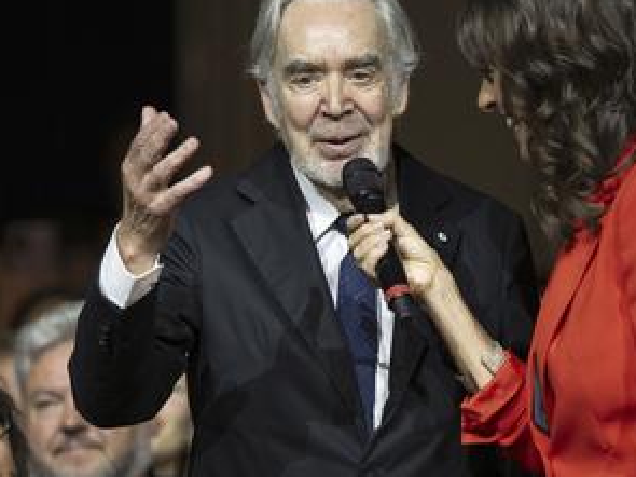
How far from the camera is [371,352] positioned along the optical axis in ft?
22.1

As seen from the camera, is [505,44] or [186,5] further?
[186,5]

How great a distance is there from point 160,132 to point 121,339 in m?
0.33

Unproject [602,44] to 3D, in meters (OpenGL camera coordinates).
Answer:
(0.37, 0.25, -6.05)

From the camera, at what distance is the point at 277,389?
21.8ft

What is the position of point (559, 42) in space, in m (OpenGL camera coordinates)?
(0.32, 0.26, -6.07)

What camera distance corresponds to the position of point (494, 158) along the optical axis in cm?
1171

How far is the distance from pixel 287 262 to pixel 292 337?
15 cm

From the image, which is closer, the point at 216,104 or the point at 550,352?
the point at 550,352

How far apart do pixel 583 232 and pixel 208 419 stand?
80cm

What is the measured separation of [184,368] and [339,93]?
0.46m

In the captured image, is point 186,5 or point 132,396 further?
point 186,5

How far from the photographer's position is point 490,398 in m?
6.38

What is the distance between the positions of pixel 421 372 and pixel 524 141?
594 mm

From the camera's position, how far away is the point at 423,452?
21.8 feet

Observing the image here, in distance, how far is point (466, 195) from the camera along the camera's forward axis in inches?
276

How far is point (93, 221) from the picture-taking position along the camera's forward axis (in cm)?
1508

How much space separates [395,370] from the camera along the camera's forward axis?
6.67 m

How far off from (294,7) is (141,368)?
0.66m

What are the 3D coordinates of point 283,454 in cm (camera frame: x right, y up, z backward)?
(-5, -31, -663)

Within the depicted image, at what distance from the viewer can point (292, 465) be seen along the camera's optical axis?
6.62m
